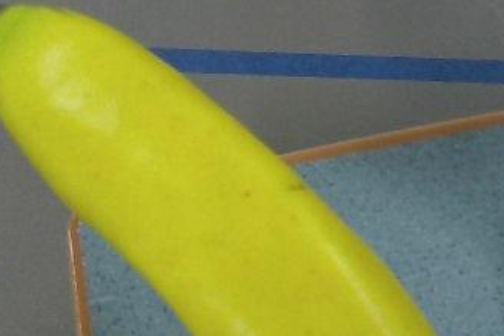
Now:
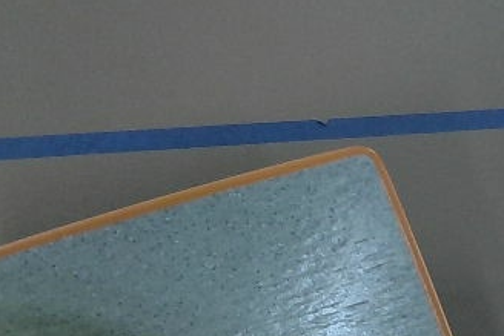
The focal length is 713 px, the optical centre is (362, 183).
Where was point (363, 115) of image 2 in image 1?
out of view
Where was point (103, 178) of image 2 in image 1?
[356, 105]
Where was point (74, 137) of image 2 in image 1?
[329, 58]
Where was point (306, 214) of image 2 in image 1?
out of view
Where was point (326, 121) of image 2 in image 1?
out of view
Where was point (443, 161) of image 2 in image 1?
out of view
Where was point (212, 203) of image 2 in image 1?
out of view
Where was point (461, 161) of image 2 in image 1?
out of view
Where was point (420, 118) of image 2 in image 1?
out of view
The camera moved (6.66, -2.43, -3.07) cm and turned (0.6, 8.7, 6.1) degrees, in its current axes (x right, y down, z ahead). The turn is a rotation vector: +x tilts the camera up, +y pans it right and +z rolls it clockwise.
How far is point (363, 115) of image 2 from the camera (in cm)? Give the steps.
In image 1: out of view, so can't triangulate
Depth by eye ≈ 35.0 cm
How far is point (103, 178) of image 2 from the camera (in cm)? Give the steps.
In image 1: (356, 105)
Lens distortion: small
Corrected for the turn = (356, 105) rotated by (-0.6, -8.7, -6.1) degrees = (239, 118)
Shift in x = 239 - 103 = 136 px
Pixels from centre = 239 - 362 = -123 px
Depth = (focal length · move right - pixels from centre · move ahead) / shift = (713 · 6.66 - (-123) · (-3.07)) / 136 = (4748.58 - 377.61) / 136 = 4370.97 / 136 = 32.1 cm
